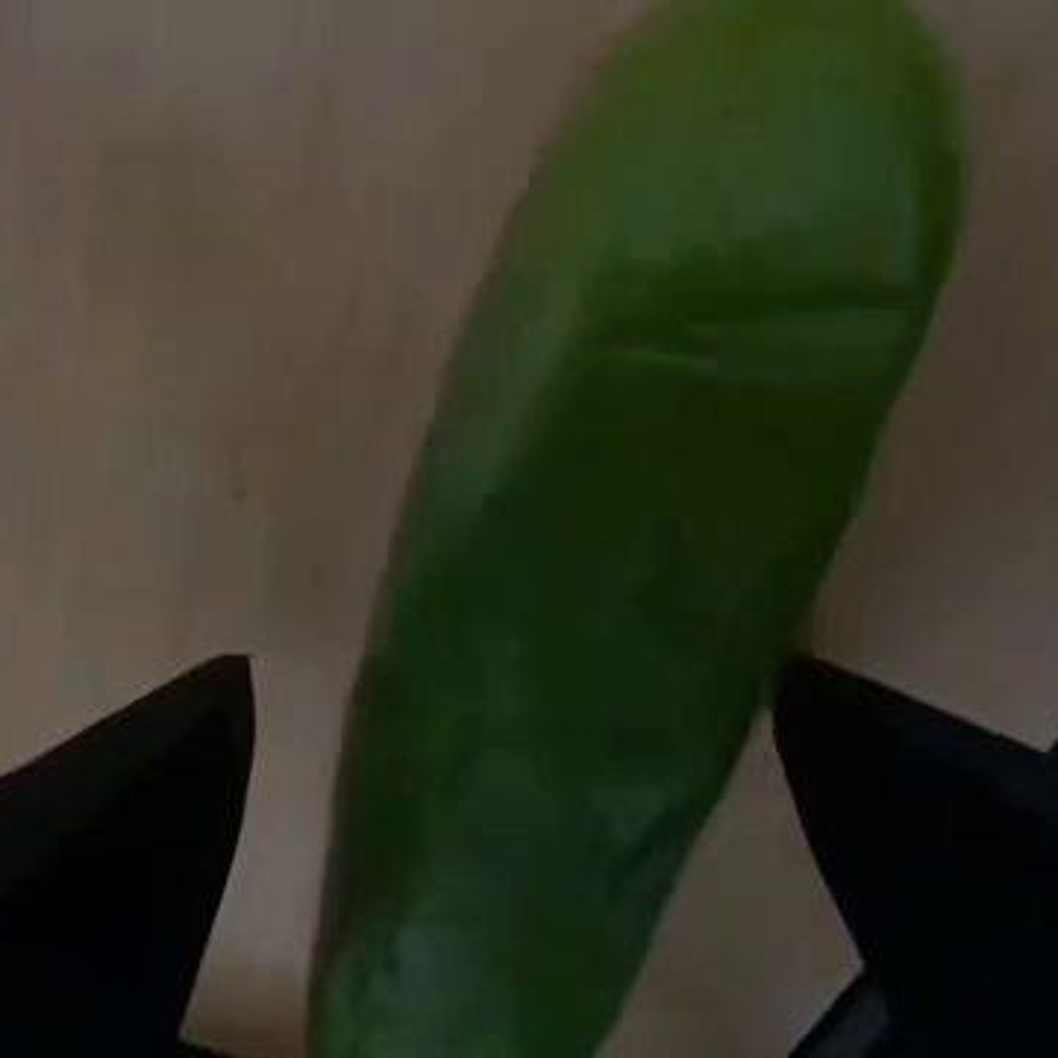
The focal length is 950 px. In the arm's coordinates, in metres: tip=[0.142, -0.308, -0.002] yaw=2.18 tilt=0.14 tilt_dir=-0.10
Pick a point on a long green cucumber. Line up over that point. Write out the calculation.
Long green cucumber: at (656, 530)
Where the gripper would land: (529, 703)
Error right in the picture ≈ 0.013 m
Error up in the picture ≈ 0.022 m
Picture right, in the arm's axes = (cos(yaw), sin(yaw)) = (cos(2.18), sin(2.18)) = (-0.572, 0.820)
Picture up, in the arm's axes = (-sin(yaw), cos(yaw)) = (-0.820, -0.572)
Move = error right * picture right + error up * picture up = 0.013 * (-0.572, 0.820) + 0.022 * (-0.820, -0.572) = (-0.025, -0.002) m
New position = tip + move = (0.142, -0.308) + (-0.025, -0.002) = (0.117, -0.310) m
Distance to move = sqrt((-0.025)^2 + (-0.002)^2) = 0.025 m
Already lined up (within 0.02 m)? 0.025 >= 0.02, so no
